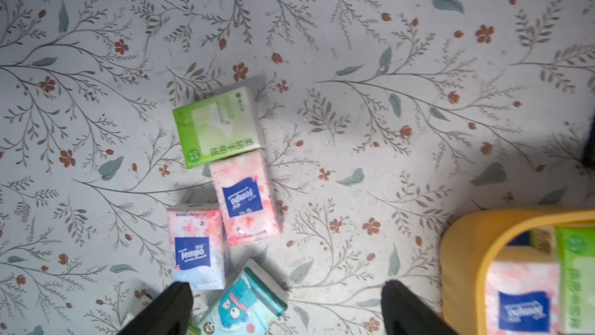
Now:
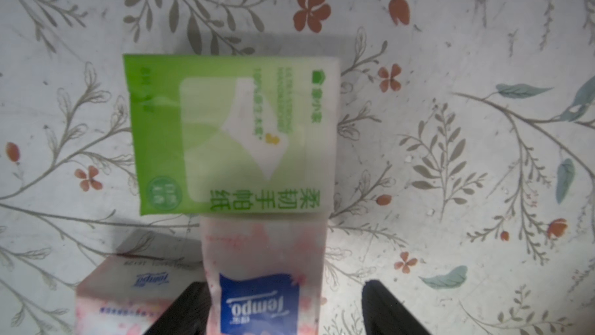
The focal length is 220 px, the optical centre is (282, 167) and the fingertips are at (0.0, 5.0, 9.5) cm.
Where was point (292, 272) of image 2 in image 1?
[251, 176]
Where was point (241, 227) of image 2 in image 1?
[226, 163]
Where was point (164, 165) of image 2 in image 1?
[192, 144]
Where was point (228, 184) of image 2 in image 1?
[216, 144]
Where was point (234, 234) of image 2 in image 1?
[224, 167]
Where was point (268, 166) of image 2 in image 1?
[229, 133]
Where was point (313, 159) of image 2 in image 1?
[245, 125]
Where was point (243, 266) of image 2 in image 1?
[231, 180]
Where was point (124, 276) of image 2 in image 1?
[184, 205]
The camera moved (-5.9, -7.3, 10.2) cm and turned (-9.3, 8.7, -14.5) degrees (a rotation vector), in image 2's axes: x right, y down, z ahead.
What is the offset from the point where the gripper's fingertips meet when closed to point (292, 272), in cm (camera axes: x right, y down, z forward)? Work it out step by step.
In image 1: (251, 176)
Lens distortion: small
Without the rotation = (251, 176) rotated by (9.3, -8.7, 14.5) degrees = (219, 127)
Shift in y = 127 − 272 = -145 px
Pixels from centre = 127 − 167 = -40 px
Depth = (focal length × move down − pixels from centre × move ahead) ÷ shift = (220 × (-7.3) − (-40) × 10.2) ÷ (-145) = (-1606 − (-408)) ÷ (-145) = -1198 ÷ (-145) = 8.3 cm
Right of the camera ≈ 0.4 cm
Down from the camera ≈ 3.7 cm
From the fingertips = (right, down, depth) − fingertips = (0.4, 3.7, 8.3) − (0.0, 5.0, 9.5) = (0.4, -1.3, -1.2) cm
Between the fingers? maybe
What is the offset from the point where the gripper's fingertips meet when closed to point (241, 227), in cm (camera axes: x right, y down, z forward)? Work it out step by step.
In image 1: (226, 163)
Lens distortion: small
Without the rotation = (226, 163) rotated by (9.3, -8.7, 14.5) degrees = (195, 106)
Shift in y = 106 − 227 = -121 px
Pixels from centre = 106 − 167 = -61 px
Depth = (focal length × move down − pixels from centre × move ahead) ÷ shift = (220 × (-7.3) − (-61) × 10.2) ÷ (-121) = (-1606 − (-622.2)) ÷ (-121) = -983.8 ÷ (-121) = 8.1 cm
Right of the camera = (x − centre x) × depth ÷ focal length = (241 − 282) × 8.1 ÷ 220 = -1.5 cm
Down from the camera = (y − centre y) × depth ÷ focal length = (227 − 167) × 8.1 ÷ 220 = 2.2 cm
From the fingertips = (right, down, depth) − fingertips = (-1.5, 2.2, 8.1) − (0.0, 5.0, 9.5) = (-1.5, -2.8, -1.4) cm
Between the fingers? no
